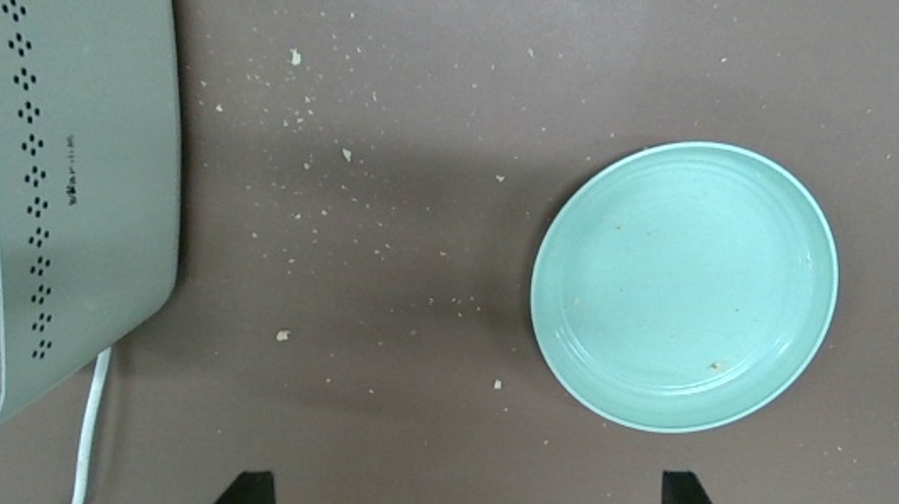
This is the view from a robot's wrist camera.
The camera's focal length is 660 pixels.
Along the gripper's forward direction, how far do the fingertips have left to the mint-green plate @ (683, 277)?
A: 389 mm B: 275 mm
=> B
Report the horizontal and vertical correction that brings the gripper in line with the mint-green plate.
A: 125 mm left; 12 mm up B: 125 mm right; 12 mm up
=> B
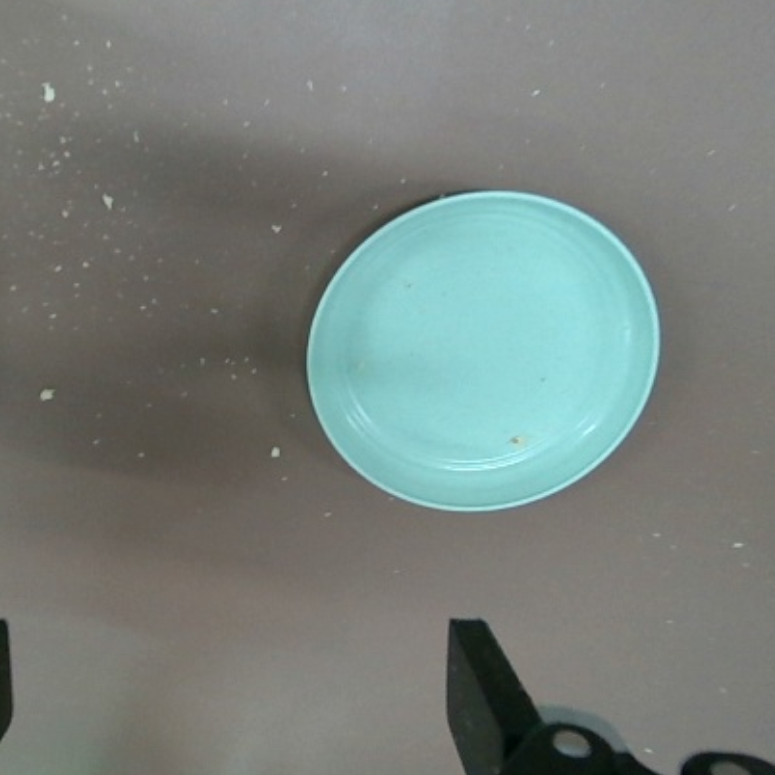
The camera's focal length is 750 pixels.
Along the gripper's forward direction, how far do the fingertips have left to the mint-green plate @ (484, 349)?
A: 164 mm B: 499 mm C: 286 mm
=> C
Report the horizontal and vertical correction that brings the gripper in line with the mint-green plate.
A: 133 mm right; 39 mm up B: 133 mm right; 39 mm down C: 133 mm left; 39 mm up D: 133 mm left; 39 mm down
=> A
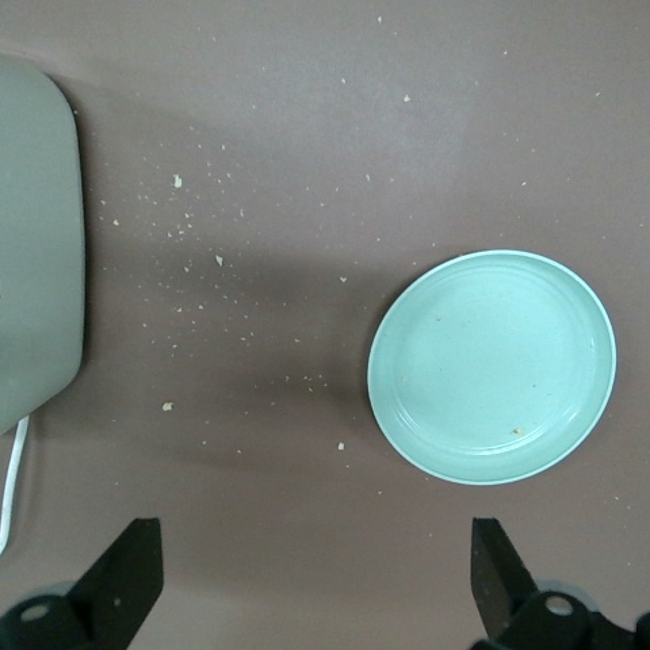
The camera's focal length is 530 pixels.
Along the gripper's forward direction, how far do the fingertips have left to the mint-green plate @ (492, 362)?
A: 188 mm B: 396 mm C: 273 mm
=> C
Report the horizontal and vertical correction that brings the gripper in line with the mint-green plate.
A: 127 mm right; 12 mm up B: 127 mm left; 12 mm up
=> A
